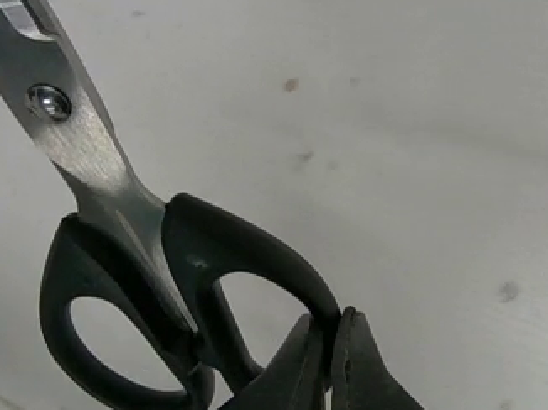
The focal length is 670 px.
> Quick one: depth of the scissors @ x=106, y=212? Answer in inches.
5.2
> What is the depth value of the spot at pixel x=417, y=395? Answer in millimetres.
255
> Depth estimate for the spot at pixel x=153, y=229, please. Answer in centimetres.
13.2
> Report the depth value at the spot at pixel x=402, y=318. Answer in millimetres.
251
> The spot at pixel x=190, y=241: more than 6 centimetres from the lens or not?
yes
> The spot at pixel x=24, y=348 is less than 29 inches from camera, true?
yes
